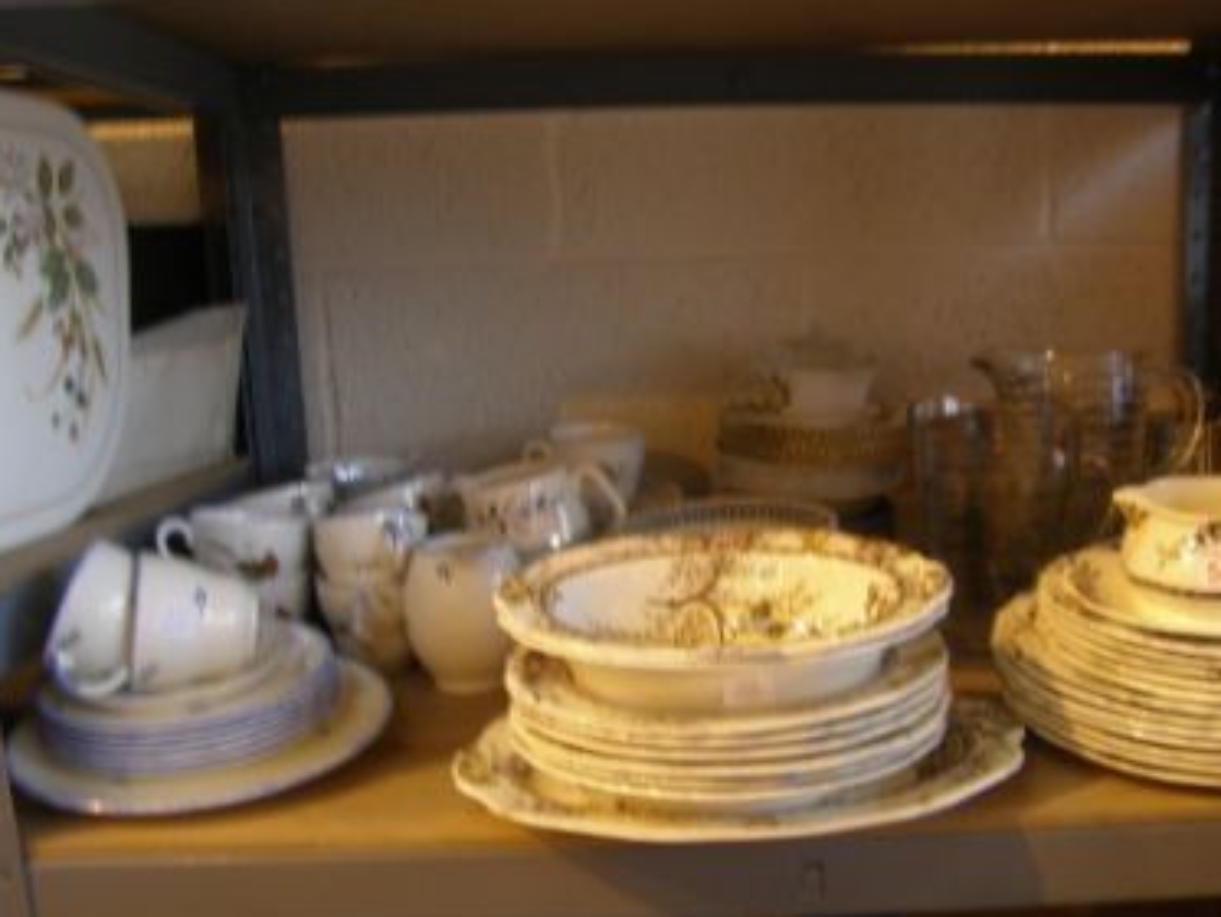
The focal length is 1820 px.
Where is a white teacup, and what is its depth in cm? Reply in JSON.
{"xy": [93, 623], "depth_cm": 102.4}
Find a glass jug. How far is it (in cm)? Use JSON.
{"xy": [1101, 424], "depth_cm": 128.1}
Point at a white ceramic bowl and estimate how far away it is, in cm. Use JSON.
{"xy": [725, 614], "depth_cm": 104.1}
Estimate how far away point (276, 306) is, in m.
1.488
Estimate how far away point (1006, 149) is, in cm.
152.0
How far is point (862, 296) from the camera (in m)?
1.544
